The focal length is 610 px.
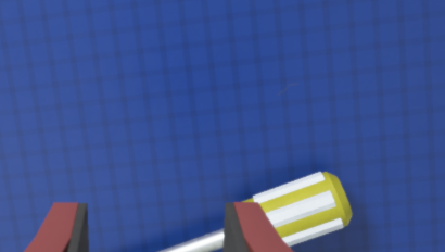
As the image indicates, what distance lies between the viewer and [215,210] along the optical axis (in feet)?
0.843

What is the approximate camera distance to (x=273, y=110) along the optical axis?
25.0 centimetres

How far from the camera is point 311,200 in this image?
0.234 meters

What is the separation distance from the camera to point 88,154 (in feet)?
0.824

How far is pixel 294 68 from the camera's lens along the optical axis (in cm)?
24.7

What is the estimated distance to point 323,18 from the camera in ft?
0.798

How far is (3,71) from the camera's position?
244mm
